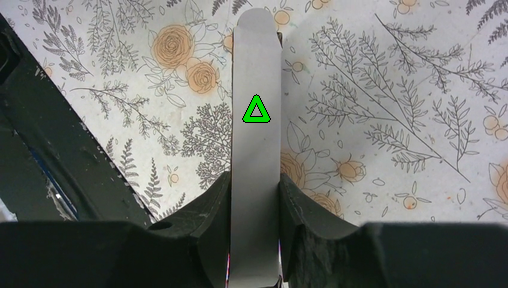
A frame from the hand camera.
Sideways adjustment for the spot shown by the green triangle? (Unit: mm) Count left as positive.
-1

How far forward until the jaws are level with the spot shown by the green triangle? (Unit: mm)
12

